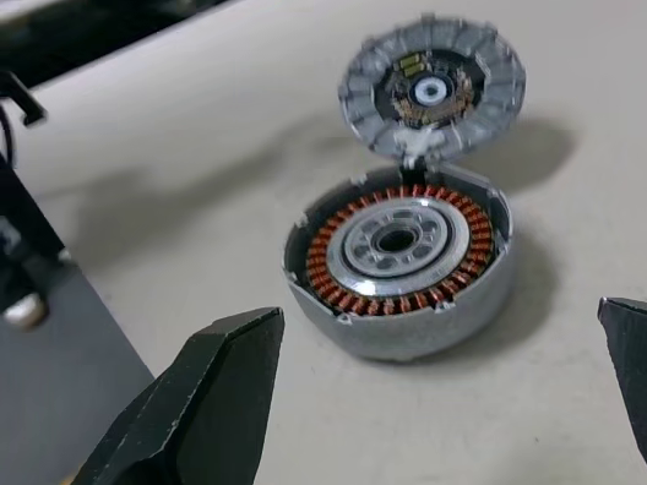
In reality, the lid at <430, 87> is 90 millimetres wide.
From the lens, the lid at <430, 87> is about 240 millimetres away.
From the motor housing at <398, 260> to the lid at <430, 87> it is 104 millimetres.
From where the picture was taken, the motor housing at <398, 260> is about 186 millimetres away.
